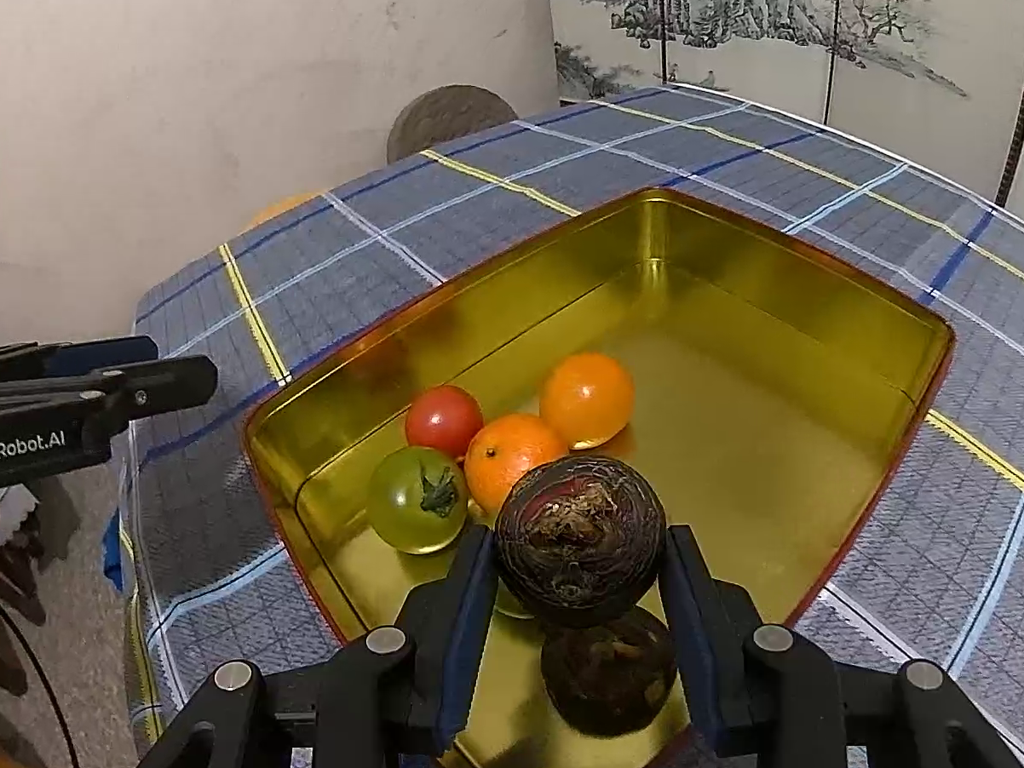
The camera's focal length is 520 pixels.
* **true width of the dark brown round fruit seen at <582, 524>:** 0.036 m
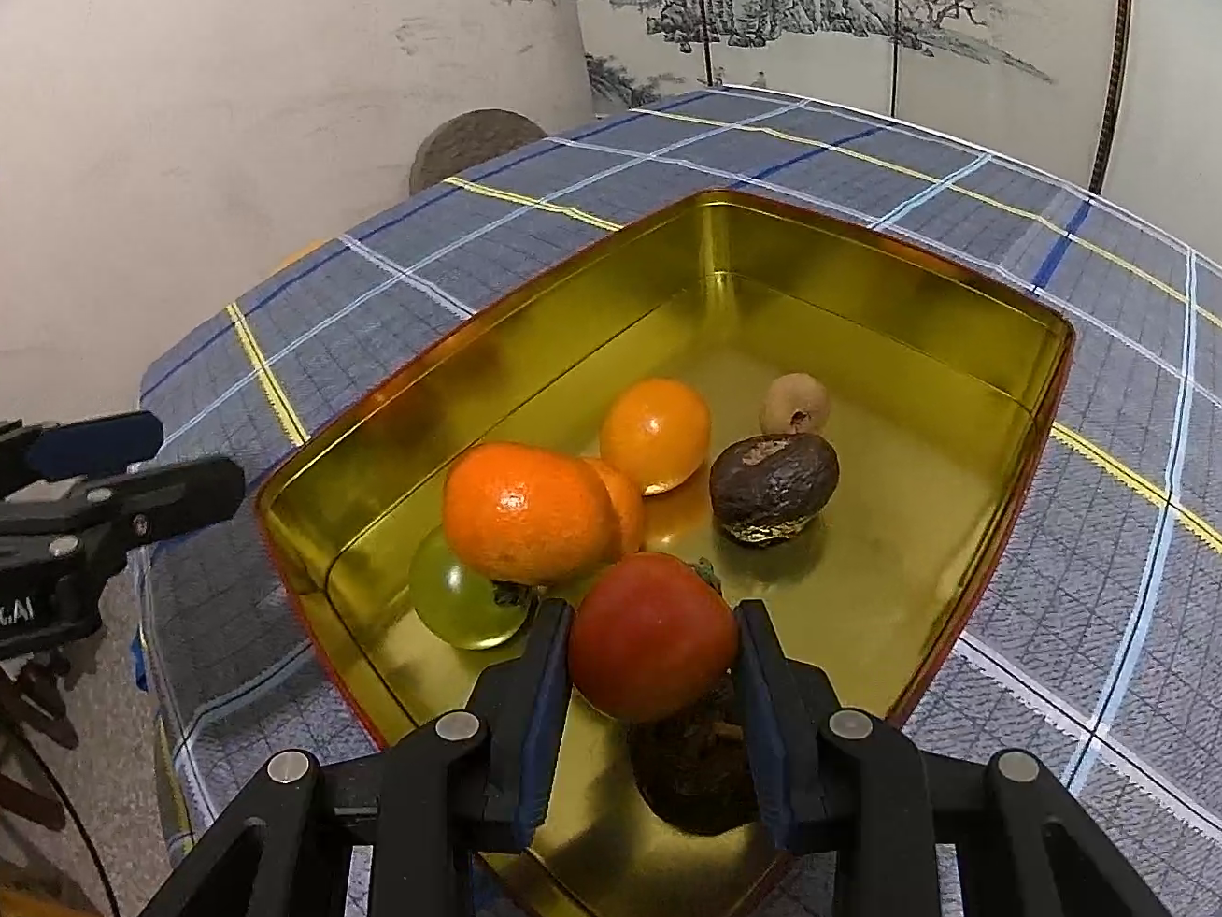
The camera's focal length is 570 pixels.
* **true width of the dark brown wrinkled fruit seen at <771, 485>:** 0.036 m
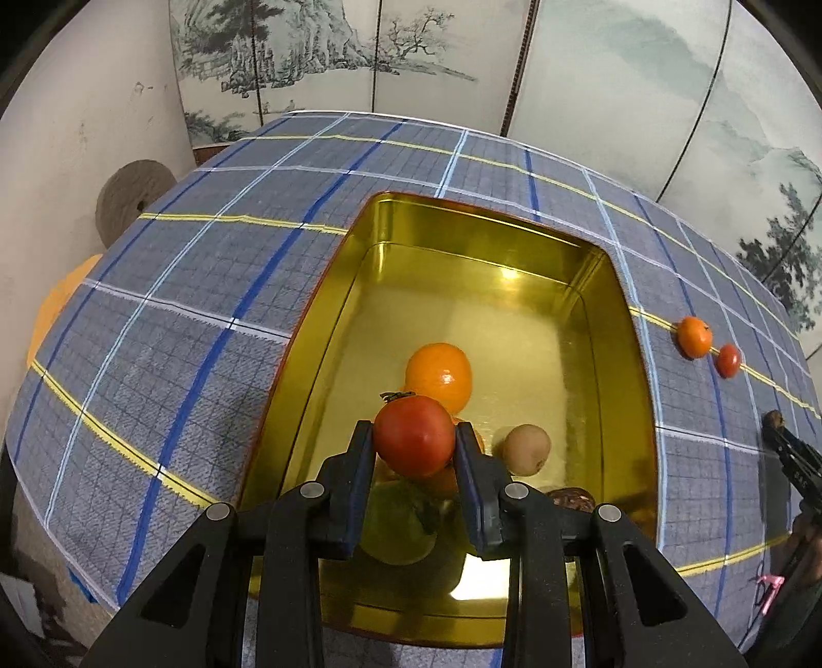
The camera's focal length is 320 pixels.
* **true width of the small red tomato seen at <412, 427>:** 0.028 m
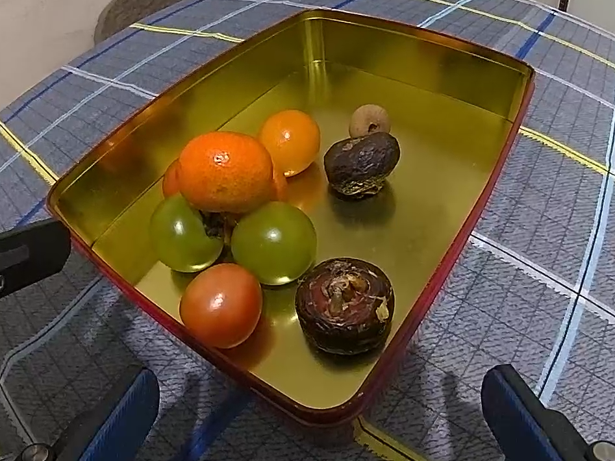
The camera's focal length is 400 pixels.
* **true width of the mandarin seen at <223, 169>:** 0.036 m
